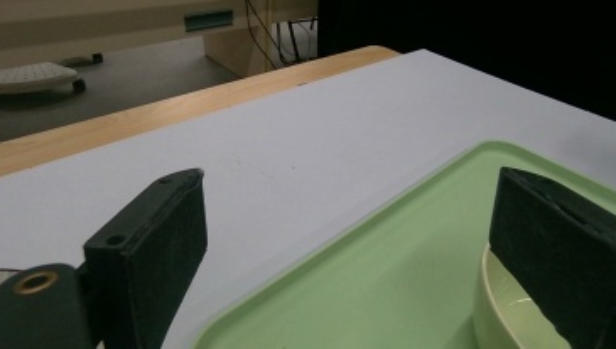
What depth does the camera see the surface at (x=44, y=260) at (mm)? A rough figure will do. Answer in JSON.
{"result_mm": 247}
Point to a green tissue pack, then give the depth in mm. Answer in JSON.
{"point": null, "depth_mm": null}
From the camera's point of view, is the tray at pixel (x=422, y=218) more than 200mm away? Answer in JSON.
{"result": true}
